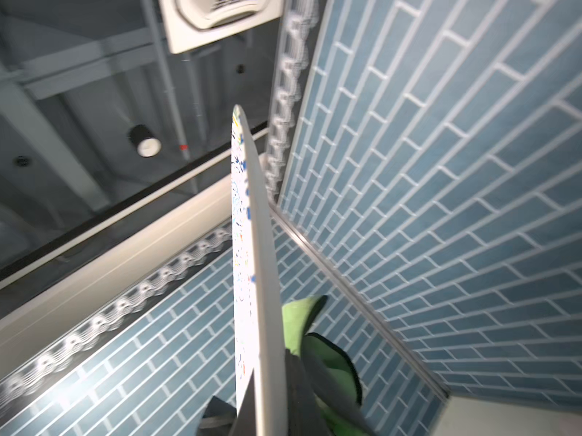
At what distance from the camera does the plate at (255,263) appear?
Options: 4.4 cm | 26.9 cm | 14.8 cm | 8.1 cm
8.1 cm
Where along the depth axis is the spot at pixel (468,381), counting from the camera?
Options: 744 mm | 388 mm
744 mm
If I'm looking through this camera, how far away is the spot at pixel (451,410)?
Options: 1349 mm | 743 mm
743 mm
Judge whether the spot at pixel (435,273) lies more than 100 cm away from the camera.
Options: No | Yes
No
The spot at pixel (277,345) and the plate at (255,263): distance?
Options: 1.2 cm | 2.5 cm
2.5 cm
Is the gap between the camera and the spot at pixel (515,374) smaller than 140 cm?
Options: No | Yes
Yes
